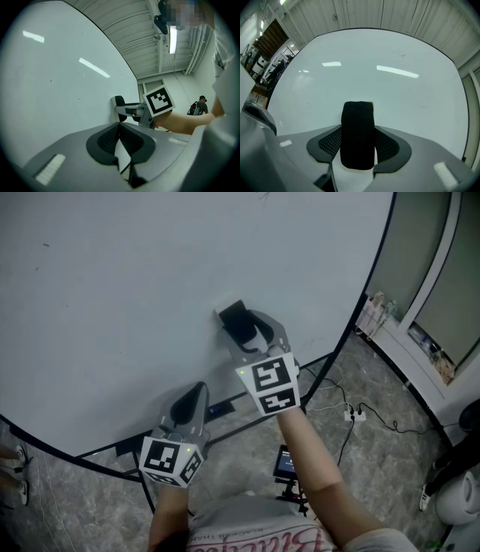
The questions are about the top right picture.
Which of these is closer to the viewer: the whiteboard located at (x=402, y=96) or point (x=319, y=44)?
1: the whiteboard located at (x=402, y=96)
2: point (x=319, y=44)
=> 1
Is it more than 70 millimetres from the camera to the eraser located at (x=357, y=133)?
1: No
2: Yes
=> 2
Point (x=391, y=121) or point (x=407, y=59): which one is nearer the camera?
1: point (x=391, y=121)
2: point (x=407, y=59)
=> 1
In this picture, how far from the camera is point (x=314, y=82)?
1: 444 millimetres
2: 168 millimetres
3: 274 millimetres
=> 2
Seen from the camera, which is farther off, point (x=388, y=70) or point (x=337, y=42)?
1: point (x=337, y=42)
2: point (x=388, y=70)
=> 1
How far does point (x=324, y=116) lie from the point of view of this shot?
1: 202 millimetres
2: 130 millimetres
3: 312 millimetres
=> 2
